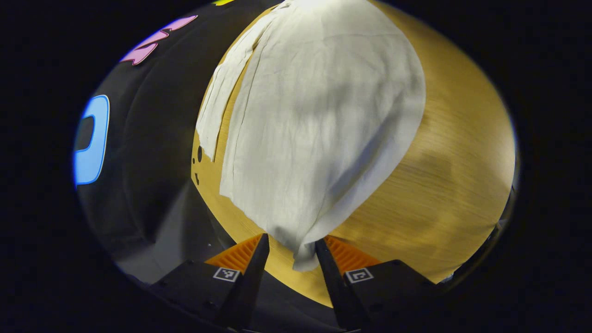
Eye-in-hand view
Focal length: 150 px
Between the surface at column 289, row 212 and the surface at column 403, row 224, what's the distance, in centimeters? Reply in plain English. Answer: The real-world distance between the surface at column 289, row 212 and the surface at column 403, row 224 is approximately 11.3 cm.
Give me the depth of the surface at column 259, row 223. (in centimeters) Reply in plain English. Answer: Looking through the camera, the surface at column 259, row 223 is about 19.4 cm away.
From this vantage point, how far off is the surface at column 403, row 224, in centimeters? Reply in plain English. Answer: Seen from the camera, the surface at column 403, row 224 lies at a depth of 8.3 cm.
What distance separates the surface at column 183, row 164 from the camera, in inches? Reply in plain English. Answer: The surface at column 183, row 164 appears at a camera distance of 18.7 in.
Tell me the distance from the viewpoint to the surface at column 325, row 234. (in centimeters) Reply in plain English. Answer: The distance from the camera to the surface at column 325, row 234 is 11.8 cm.
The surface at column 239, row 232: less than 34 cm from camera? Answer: Yes
